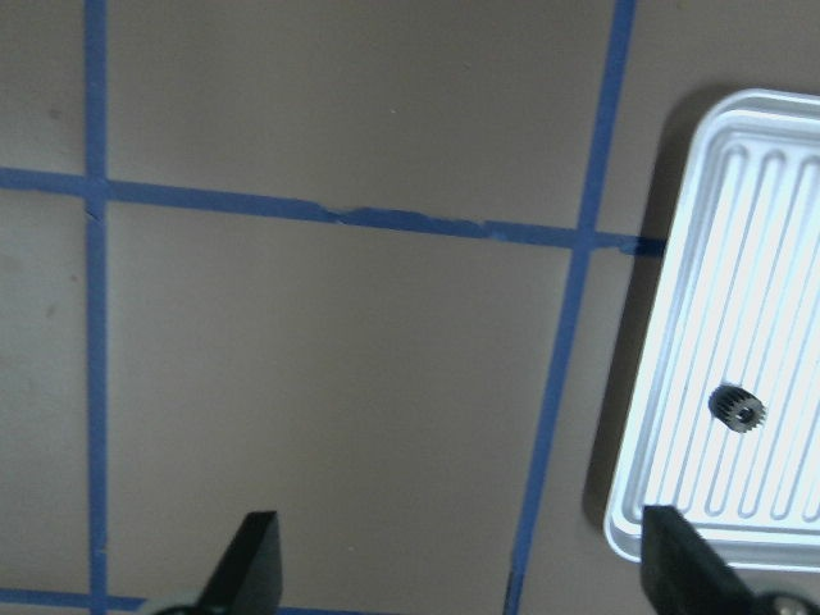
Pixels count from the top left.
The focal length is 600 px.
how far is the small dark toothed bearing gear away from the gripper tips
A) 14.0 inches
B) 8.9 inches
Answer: B
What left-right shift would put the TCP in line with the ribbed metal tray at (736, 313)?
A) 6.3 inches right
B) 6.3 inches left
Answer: A
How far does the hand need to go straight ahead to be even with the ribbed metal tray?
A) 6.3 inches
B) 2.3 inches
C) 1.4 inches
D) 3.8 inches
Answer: A
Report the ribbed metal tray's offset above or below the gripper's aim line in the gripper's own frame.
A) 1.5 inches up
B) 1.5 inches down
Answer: A
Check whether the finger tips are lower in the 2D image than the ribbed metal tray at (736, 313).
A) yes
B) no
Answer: A
